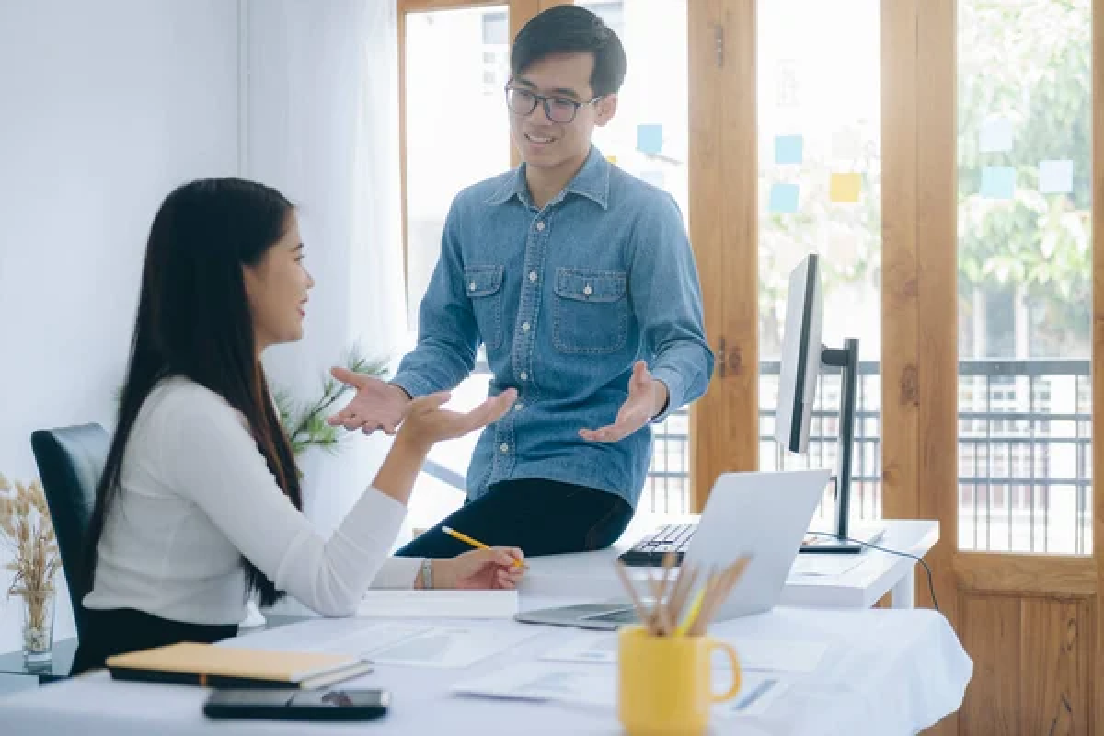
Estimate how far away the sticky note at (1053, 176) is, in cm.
345.5
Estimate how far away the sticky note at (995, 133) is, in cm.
351.6
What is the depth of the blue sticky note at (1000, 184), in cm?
351.0
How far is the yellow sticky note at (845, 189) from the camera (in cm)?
362.7
